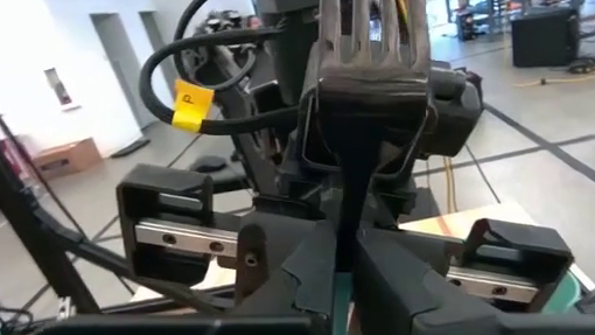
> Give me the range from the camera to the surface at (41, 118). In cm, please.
About 487.3 cm from the camera.
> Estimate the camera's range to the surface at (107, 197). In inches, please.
151.5 in or so.
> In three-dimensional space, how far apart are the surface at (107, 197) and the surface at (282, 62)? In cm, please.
Around 411.6 cm.
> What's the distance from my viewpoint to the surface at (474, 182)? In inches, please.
91.4 in, roughly.
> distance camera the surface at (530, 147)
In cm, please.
251.6 cm, roughly.
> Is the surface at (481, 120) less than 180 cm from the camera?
nope
